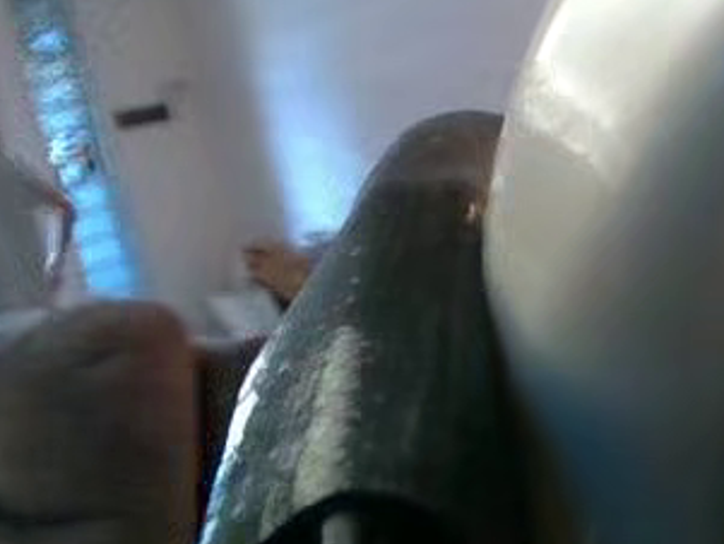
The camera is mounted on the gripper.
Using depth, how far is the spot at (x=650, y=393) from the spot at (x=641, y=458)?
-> 5 mm.
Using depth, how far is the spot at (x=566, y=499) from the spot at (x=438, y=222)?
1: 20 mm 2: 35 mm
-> 1
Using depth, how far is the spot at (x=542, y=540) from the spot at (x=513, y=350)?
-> 14 mm.
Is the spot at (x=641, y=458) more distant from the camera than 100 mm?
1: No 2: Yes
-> 1
